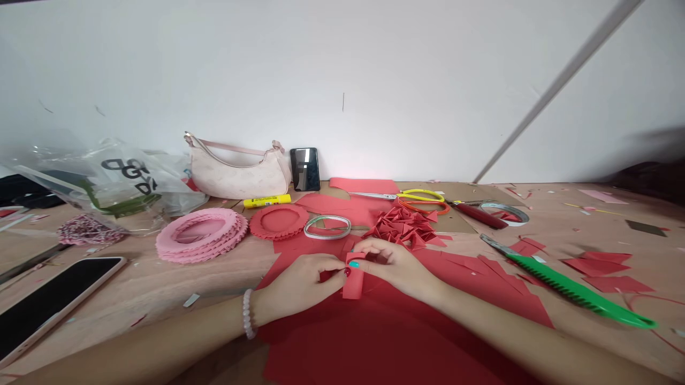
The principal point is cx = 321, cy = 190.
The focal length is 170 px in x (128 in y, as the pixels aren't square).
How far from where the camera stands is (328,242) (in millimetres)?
319

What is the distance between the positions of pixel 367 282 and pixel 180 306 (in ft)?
0.856

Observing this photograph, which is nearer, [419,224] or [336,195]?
[419,224]

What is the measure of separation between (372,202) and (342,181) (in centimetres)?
14.5

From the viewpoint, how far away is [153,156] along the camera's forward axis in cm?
35.9

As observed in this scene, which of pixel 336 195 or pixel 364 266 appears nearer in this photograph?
pixel 364 266

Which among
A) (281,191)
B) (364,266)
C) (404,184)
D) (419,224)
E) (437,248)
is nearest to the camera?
(364,266)

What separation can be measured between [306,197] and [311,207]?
0.054m

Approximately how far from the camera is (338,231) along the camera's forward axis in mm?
345

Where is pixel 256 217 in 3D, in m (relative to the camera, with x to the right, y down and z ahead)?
(-0.144, 0.080, 0.375)

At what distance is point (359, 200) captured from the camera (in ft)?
1.425

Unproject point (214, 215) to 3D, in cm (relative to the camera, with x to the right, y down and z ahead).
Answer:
(-23.7, 7.2, 37.2)

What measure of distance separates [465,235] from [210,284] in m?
0.465

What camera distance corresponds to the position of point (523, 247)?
1.002 feet

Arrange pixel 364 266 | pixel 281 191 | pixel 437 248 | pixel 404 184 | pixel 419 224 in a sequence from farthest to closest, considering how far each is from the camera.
pixel 404 184 → pixel 281 191 → pixel 419 224 → pixel 437 248 → pixel 364 266

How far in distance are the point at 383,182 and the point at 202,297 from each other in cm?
52.4

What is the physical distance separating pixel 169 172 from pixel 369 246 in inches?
18.07

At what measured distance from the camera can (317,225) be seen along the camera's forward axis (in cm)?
36.5

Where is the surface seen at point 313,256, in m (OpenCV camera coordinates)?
(-0.012, 0.119, 0.229)

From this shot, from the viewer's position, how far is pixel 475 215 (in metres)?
0.370

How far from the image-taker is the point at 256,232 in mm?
332

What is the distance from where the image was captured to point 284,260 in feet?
0.941

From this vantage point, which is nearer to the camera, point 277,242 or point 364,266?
point 364,266
